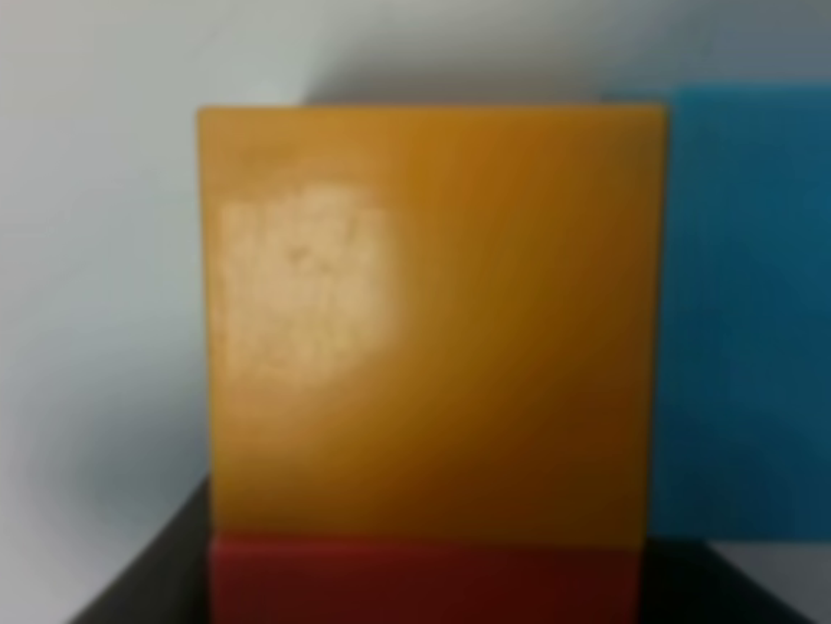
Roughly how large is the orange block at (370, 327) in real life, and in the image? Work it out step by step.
Actual size ≈ 4.0 cm
Endpoints: (209, 327), (651, 327)
Apparent size = 651 - 209 = 442 px
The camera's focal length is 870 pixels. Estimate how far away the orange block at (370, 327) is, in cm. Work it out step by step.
Distance = focal length * actual size / apparent size = 870 * 4.0 / 442 = 7.9 cm
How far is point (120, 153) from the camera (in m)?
0.109
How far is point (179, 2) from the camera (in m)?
0.105
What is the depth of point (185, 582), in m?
0.082
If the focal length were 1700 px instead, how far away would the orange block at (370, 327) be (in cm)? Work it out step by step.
Distance = focal length * actual size / apparent size = 1700 * 4.0 / 442 = 15.4 cm
